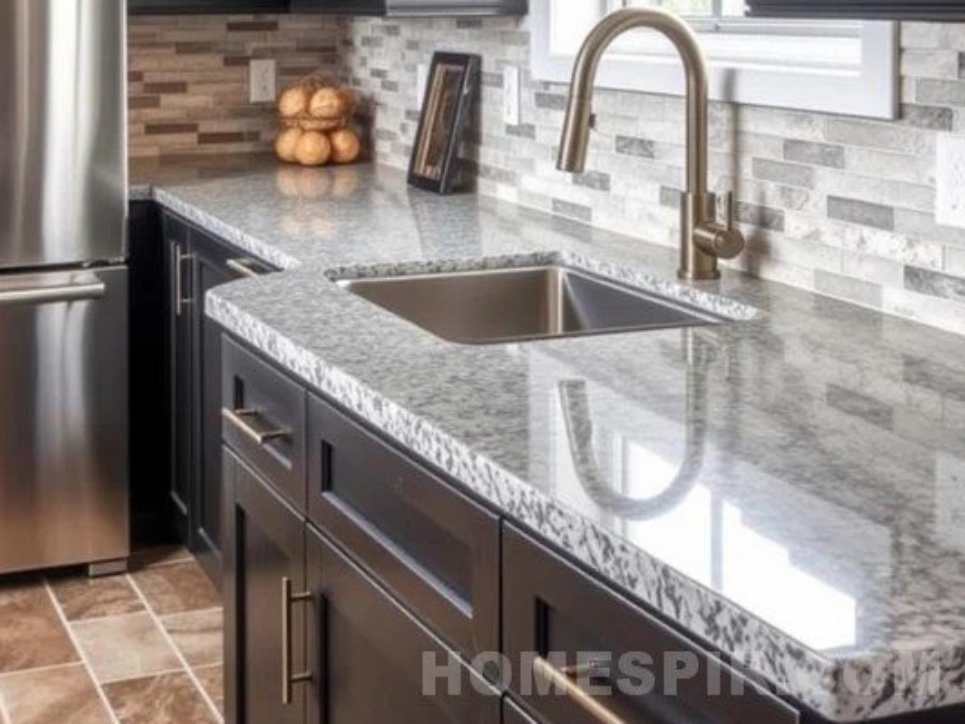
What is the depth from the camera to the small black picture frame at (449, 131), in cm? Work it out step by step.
Opposite edges: (454, 52), (438, 194)
True size across the view ≈ 31.8 cm
Size in pixels = √((454 − 438)² + (194 − 52)²) = 143 px
Focal length ≈ 1570 px
Distance from the camera = focal length × true size ÷ size in pixels = 1570 × 31.8 ÷ 143 = 349.1 cm
